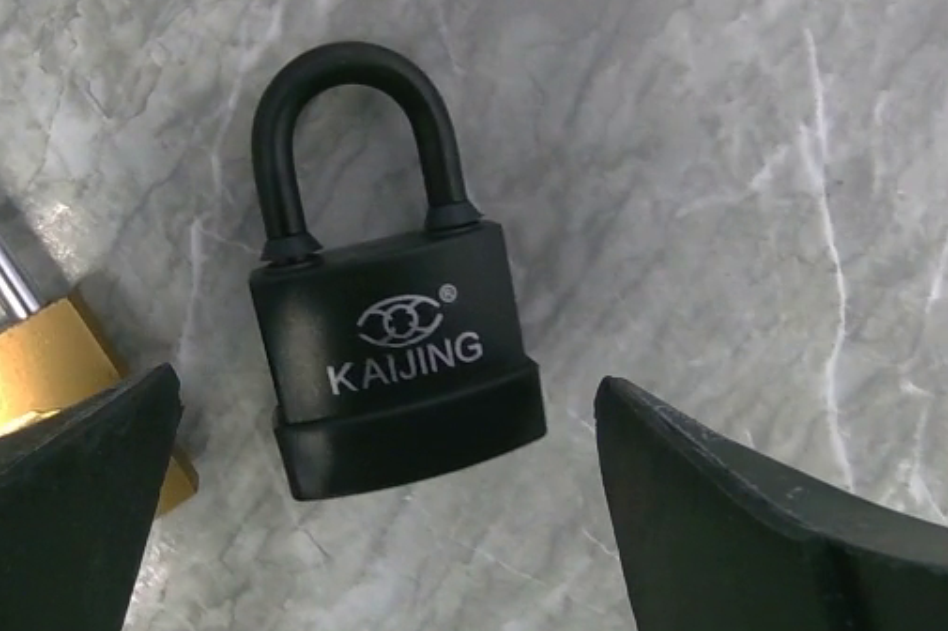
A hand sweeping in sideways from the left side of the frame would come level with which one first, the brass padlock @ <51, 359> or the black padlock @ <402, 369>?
the brass padlock

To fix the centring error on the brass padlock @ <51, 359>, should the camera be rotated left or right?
left

